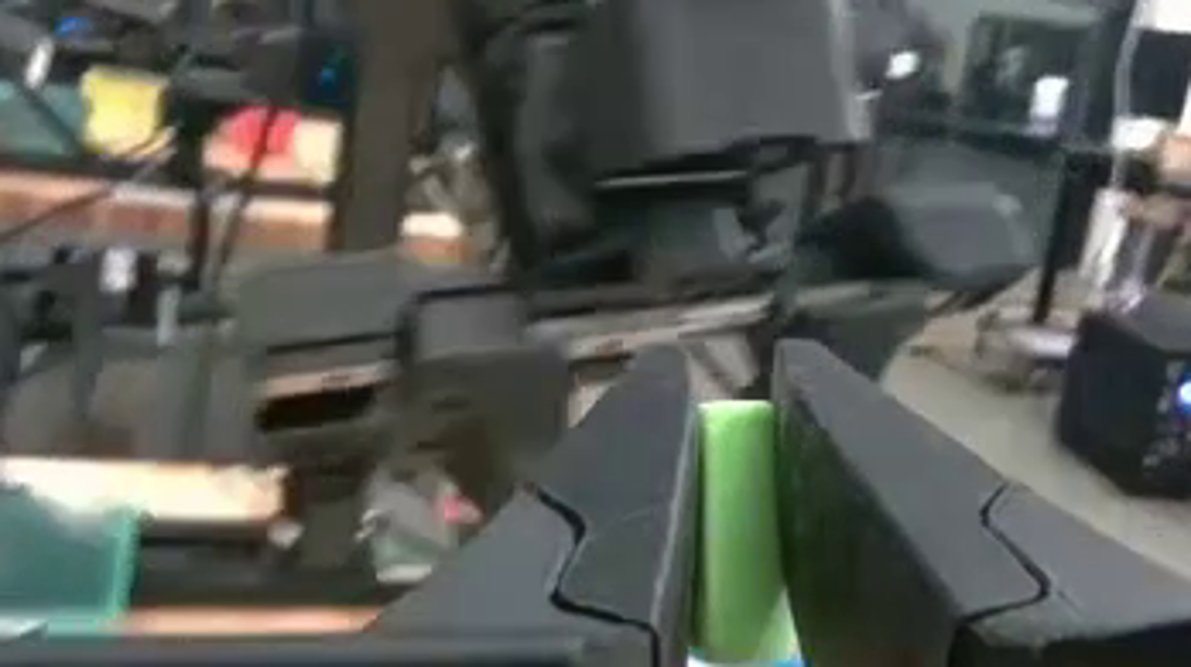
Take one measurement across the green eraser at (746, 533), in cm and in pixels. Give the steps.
Actual size: about 2.2 cm
Endpoints: (746, 401), (746, 665)
Size in pixels = 665 - 401 = 264 px
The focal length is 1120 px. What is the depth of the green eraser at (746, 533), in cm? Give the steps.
Distance from the camera = focal length * actual size / size in pixels = 1120 * 2.2 / 264 = 9.3 cm
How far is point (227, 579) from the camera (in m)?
0.63
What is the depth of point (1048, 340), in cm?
435.2
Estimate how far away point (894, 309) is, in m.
0.25
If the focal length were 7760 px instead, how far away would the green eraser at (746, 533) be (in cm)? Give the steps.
Distance from the camera = focal length * actual size / size in pixels = 7760 * 2.2 / 264 = 64.7 cm
